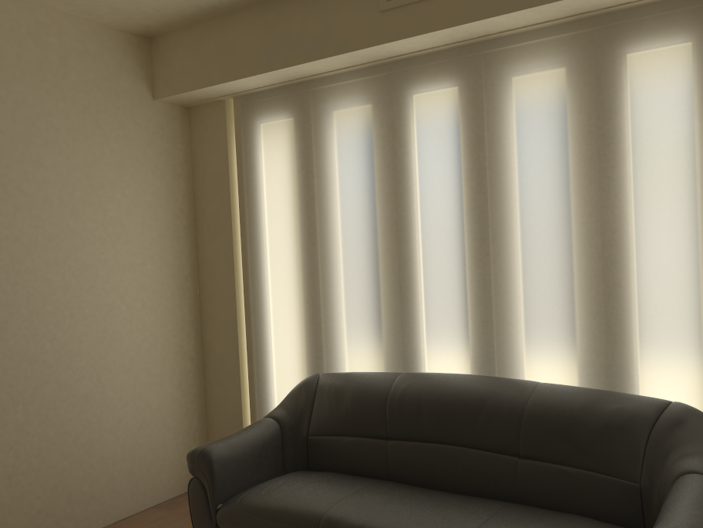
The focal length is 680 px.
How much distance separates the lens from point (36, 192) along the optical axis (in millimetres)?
3761

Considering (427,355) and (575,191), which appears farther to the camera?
(427,355)

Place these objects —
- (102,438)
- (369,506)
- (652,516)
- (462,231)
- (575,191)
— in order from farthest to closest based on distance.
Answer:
(102,438) > (462,231) > (575,191) > (369,506) > (652,516)

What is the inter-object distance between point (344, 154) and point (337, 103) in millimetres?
296

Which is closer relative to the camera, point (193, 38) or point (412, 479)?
point (412, 479)

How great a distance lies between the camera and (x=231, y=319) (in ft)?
15.0

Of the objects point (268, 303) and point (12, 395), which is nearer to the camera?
point (12, 395)

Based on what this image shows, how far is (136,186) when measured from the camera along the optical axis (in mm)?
4321

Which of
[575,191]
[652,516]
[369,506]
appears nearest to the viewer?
[652,516]

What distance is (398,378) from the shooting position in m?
3.52

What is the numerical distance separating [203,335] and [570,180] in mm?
2684

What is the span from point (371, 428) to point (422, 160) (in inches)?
56.3

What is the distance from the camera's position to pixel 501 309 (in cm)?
348

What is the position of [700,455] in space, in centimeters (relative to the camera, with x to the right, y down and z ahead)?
(135, 74, 265)

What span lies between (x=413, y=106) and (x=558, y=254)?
112 cm

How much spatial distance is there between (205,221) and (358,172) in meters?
1.29

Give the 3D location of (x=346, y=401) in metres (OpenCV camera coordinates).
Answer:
(-0.03, 0.71, 3.57)

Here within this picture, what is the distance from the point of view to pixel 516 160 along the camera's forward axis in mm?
3396

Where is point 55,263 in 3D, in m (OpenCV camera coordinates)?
(-1.66, 0.00, 3.84)

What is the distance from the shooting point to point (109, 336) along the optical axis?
13.5 feet

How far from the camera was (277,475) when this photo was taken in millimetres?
3600

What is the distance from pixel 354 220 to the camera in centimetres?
395

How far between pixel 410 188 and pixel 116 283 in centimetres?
189
